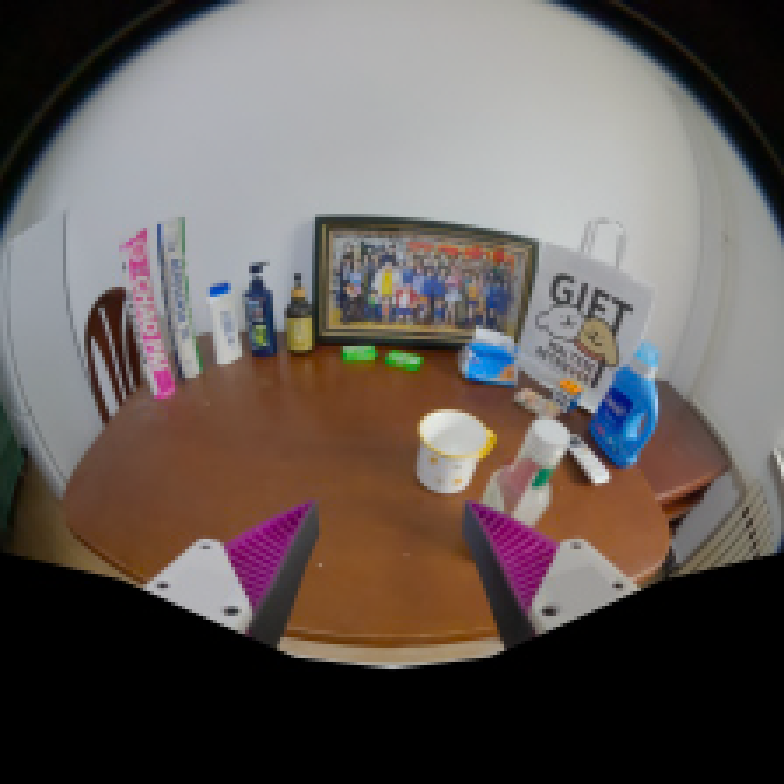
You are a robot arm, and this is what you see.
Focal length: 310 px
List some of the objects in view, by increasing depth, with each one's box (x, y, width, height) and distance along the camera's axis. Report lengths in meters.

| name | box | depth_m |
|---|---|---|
| clear bottle with white cap | [483, 420, 87, 105] | 0.262 |
| blue detergent bottle | [588, 343, 70, 126] | 0.461 |
| white remote control | [570, 434, 39, 52] | 0.461 |
| white mug | [416, 410, 81, 84] | 0.463 |
| white gift bag | [518, 217, 136, 196] | 0.573 |
| white bottle with blue cap | [206, 284, 36, 80] | 0.611 |
| dark blue pump bottle | [245, 262, 31, 95] | 0.680 |
| brown glass bottle | [284, 273, 28, 81] | 0.688 |
| blue tissue pack | [458, 343, 60, 45] | 0.692 |
| small green box | [385, 350, 39, 21] | 0.723 |
| small green box | [343, 346, 35, 18] | 0.727 |
| framed group photo | [312, 217, 227, 129] | 0.754 |

